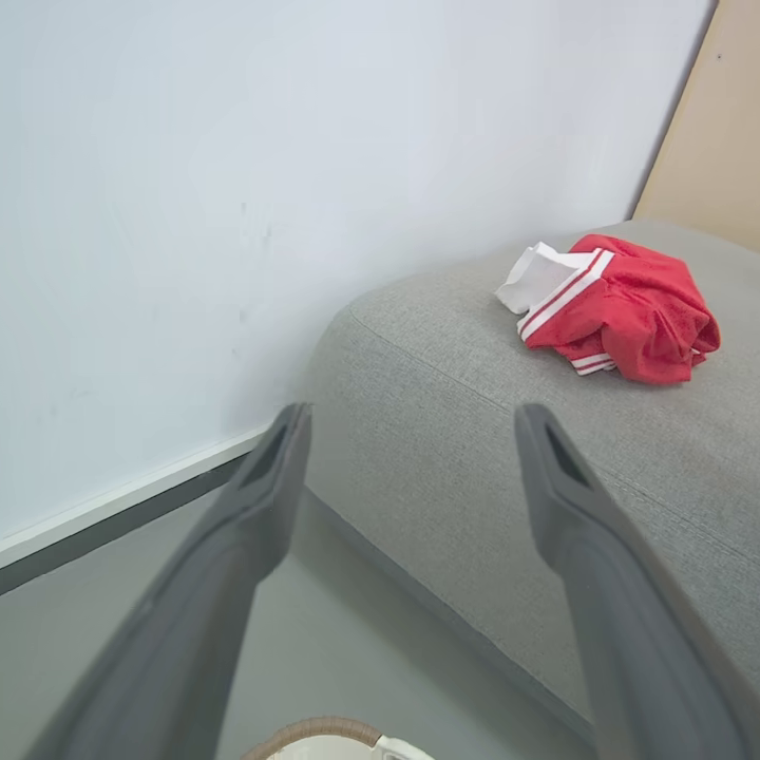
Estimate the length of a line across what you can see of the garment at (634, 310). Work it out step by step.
True span ≈ 19.2 cm
Edge pixels: (497, 292), (715, 321)
Apparent span = √((715 - 497)² + (321 - 292)²) = 220 px
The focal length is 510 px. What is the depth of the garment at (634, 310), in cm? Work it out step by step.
Distance = focal length · true span / apparent span = 510 · 19.2 / 220 = 44.5 cm
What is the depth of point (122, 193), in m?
0.425
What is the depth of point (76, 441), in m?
0.507
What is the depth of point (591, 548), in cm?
8.6
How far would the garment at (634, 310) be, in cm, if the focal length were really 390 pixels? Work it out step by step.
Distance = focal length · true span / apparent span = 390 · 19.2 / 220 = 34.0 cm
